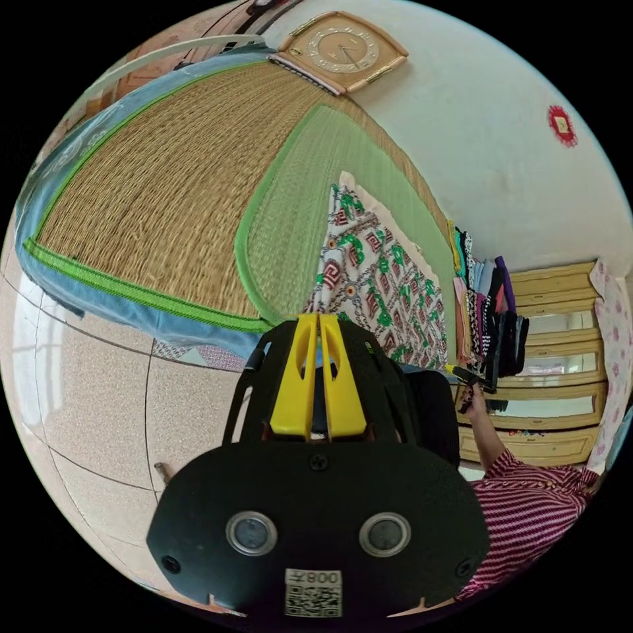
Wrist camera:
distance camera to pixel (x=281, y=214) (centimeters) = 27.3
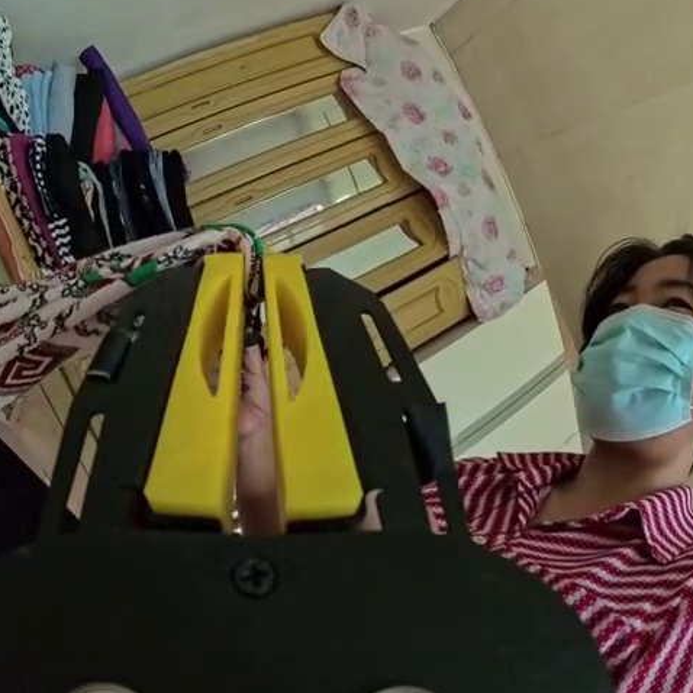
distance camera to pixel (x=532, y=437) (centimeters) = 273.4
